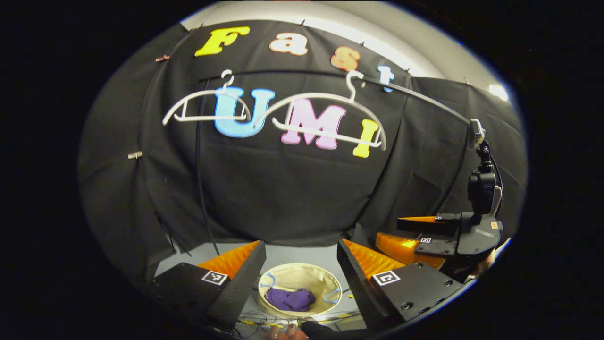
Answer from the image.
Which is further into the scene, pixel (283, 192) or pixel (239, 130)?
Pixel (283, 192)
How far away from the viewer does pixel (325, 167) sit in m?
0.823 m
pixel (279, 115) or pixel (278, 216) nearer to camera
Pixel (279, 115)
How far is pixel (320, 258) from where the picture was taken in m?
0.910 m
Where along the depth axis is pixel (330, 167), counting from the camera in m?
0.826 m
